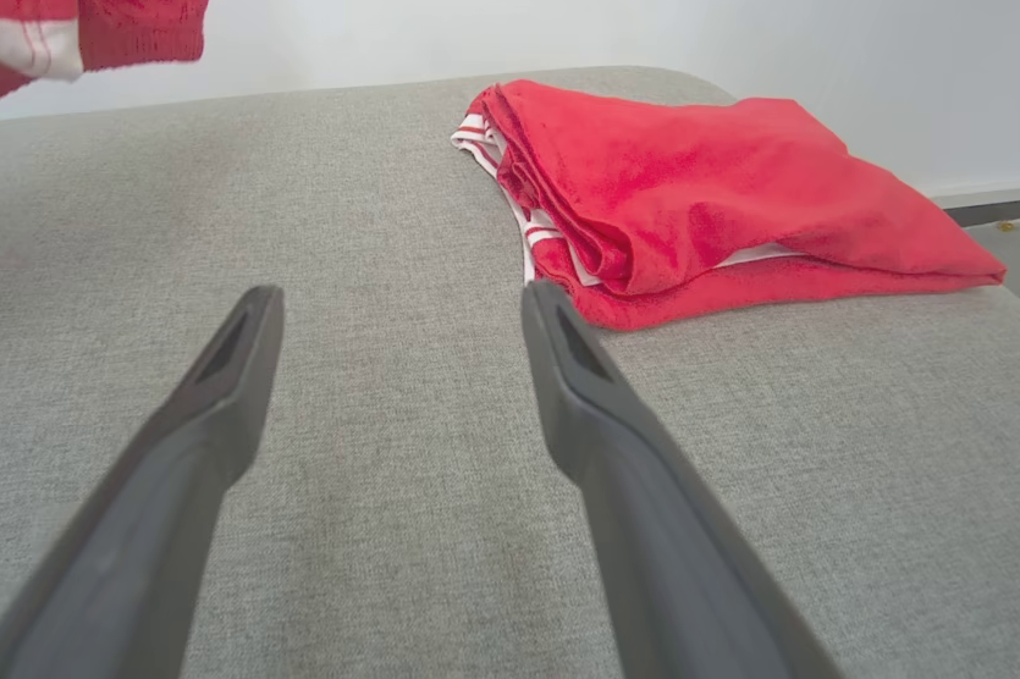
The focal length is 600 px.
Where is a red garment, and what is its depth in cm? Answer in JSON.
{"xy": [712, 210], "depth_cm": 23.7}
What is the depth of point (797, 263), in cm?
24.6
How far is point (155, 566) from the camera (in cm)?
6.4
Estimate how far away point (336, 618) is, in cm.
16.0
